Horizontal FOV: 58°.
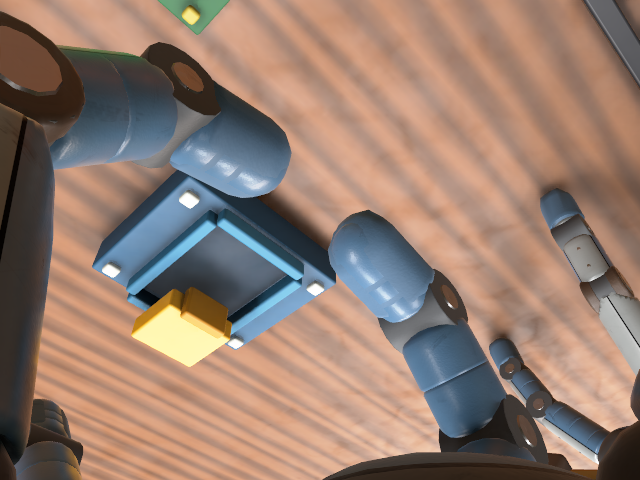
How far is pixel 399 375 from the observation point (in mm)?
525

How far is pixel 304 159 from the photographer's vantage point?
368 mm

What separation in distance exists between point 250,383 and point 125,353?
0.115 m

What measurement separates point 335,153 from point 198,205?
9.2 centimetres

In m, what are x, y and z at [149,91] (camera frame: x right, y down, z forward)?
(-0.032, -0.028, 0.109)

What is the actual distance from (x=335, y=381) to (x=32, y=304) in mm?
481

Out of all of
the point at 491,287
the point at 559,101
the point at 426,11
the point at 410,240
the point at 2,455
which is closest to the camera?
the point at 2,455

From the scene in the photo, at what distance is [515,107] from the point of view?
0.344 metres

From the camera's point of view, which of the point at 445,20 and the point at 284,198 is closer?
the point at 445,20

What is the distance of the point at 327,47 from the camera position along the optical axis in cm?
31.8

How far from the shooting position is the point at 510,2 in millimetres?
303

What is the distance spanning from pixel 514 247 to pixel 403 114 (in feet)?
0.470

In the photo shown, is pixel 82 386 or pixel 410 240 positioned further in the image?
pixel 82 386

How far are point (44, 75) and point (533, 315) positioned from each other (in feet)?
1.475

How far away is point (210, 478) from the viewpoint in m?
0.656

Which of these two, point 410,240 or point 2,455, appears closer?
point 2,455

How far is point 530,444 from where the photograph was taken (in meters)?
0.152

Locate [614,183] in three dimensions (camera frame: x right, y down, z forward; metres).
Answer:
(0.196, -0.038, 0.382)

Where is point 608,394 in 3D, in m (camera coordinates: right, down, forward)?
(0.276, 0.148, 0.548)

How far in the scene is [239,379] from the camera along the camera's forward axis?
527 millimetres

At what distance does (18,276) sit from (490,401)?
4.95 inches

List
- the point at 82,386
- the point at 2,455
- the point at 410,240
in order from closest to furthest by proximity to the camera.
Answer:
the point at 2,455 → the point at 410,240 → the point at 82,386

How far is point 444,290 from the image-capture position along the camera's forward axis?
0.167 metres
